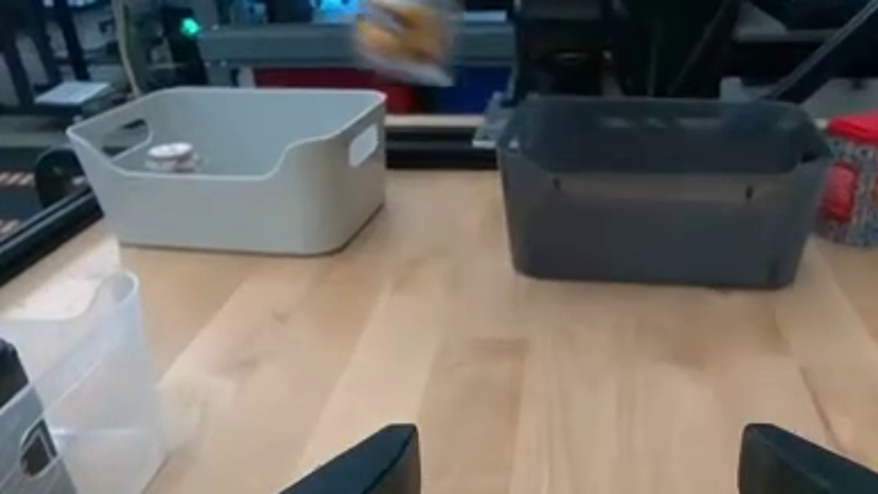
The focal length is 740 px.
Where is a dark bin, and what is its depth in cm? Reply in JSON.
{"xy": [660, 192], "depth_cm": 42.1}
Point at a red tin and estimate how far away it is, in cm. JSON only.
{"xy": [876, 174], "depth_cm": 46.9}
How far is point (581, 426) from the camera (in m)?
0.339
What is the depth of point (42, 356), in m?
0.322
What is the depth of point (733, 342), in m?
0.400
